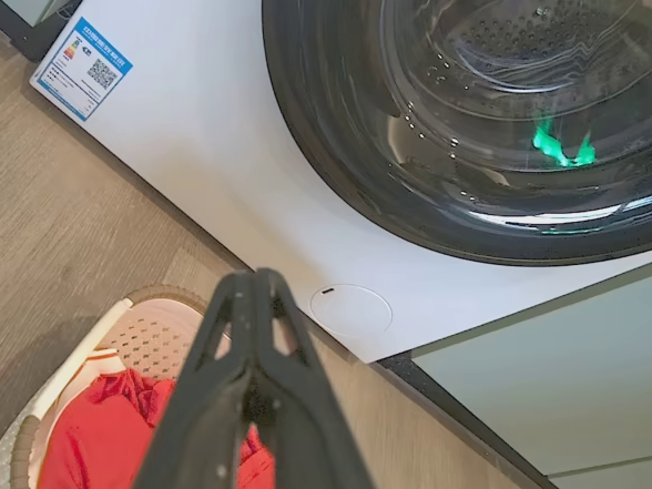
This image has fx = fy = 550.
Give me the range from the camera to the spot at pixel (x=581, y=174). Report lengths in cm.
54.1 cm
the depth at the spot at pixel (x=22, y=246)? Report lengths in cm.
52.7 cm
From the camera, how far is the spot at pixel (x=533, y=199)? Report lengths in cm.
55.4 cm
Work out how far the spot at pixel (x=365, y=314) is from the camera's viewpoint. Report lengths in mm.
767 mm
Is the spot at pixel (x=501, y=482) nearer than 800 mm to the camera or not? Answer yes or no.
No
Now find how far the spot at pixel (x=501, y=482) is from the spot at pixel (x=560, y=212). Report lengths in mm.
717 mm
